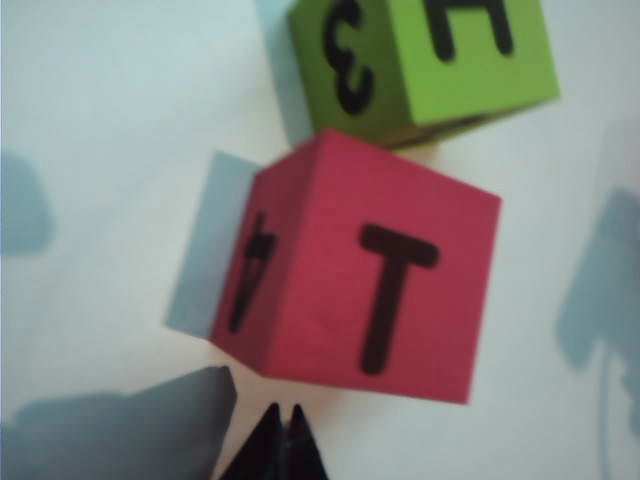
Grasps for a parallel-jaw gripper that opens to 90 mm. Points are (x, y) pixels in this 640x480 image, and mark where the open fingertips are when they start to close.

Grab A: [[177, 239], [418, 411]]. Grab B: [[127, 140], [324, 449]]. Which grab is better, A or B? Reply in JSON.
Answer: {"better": "A", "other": "slips"}

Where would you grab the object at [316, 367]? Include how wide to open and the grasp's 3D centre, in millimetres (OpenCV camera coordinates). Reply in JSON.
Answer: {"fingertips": [[213, 143], [384, 433]], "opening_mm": 90, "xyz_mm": [-6, 15, 118]}

